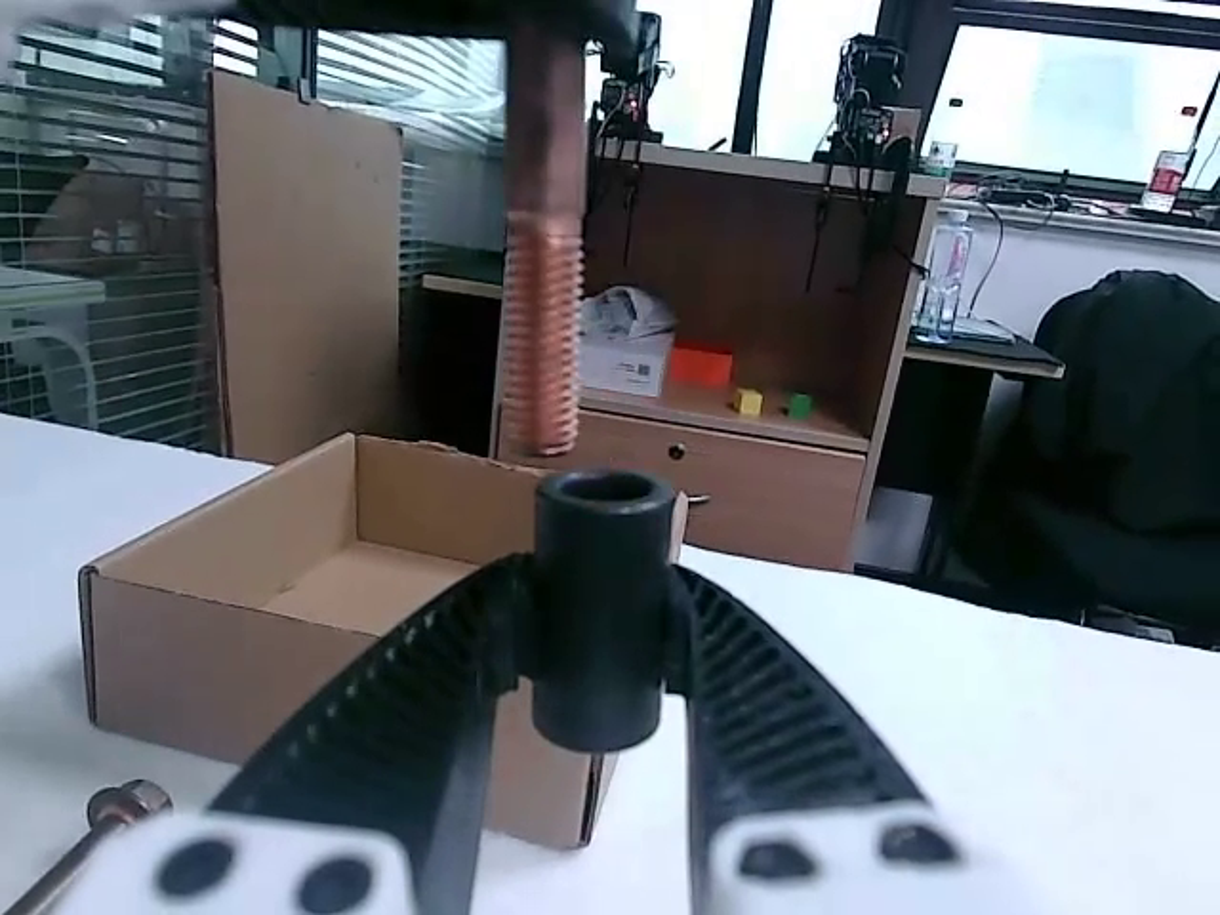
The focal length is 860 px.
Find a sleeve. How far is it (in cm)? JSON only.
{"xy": [603, 631], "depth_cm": 12.2}
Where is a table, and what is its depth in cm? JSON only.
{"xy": [1087, 761], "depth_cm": 31.4}
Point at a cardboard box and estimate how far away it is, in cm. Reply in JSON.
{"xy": [246, 658], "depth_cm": 23.6}
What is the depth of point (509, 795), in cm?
23.5
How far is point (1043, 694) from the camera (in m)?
0.357
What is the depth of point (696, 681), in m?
0.106
